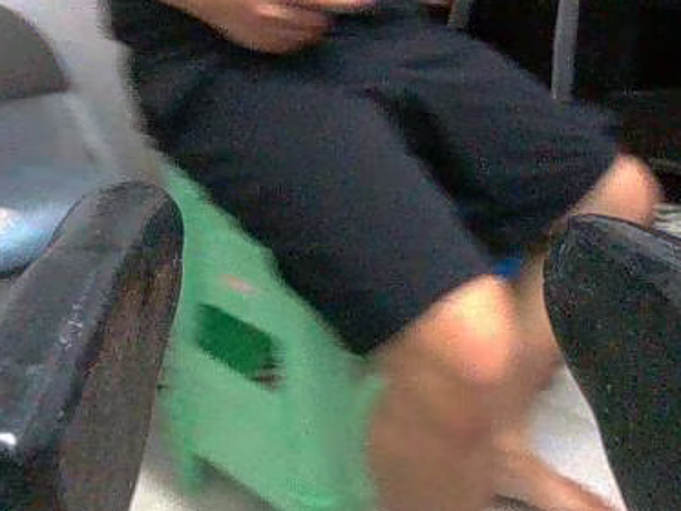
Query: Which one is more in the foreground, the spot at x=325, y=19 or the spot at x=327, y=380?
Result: the spot at x=325, y=19
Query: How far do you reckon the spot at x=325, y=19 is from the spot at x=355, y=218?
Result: 19.5 centimeters
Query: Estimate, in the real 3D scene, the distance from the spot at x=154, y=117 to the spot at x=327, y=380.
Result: 35.9 centimeters
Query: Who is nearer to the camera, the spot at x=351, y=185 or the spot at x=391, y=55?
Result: the spot at x=351, y=185
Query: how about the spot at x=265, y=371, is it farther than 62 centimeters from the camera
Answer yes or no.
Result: yes
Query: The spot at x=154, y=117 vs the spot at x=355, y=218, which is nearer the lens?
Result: the spot at x=355, y=218
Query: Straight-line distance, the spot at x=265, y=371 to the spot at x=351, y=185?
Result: 33.9 centimeters
